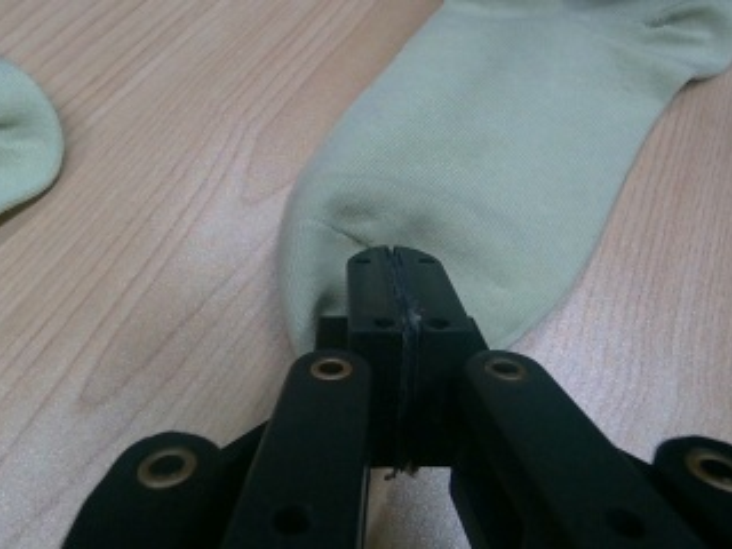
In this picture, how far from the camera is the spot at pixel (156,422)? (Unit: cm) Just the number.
10

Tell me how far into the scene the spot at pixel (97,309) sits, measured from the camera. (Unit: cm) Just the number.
11

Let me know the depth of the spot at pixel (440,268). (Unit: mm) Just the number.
93

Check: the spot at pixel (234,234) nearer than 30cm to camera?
Yes

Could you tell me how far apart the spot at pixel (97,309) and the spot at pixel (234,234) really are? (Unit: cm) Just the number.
4

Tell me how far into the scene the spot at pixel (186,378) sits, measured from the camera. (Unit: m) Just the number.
0.10

